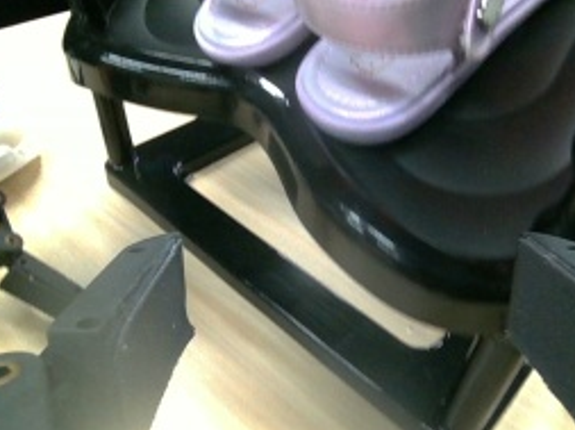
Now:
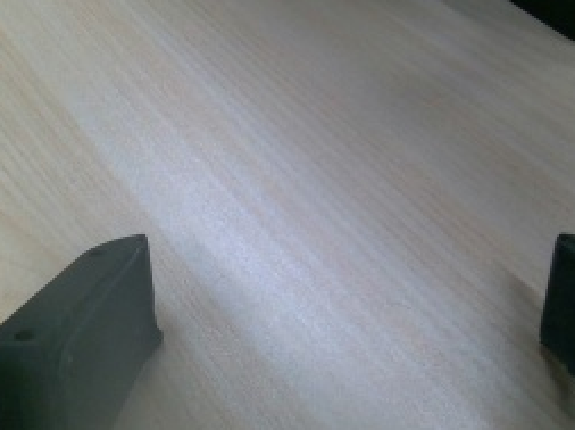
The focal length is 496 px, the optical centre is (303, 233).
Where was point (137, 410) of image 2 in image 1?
out of view
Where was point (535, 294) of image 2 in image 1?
out of view
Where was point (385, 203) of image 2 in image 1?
out of view
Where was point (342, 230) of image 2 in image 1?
out of view
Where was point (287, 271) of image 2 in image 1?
out of view
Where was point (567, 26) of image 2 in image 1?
out of view
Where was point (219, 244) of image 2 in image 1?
out of view
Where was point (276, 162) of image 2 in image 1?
out of view
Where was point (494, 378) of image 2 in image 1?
out of view
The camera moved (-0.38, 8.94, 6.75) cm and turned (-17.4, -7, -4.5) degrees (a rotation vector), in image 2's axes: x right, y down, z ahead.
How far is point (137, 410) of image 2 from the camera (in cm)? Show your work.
Same point in image 1: out of view, so can't triangulate
Estimated depth ≈ 9.5 cm
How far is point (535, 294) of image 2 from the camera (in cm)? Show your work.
Same point in image 1: out of view, so can't triangulate
Estimated depth ≈ 10.5 cm
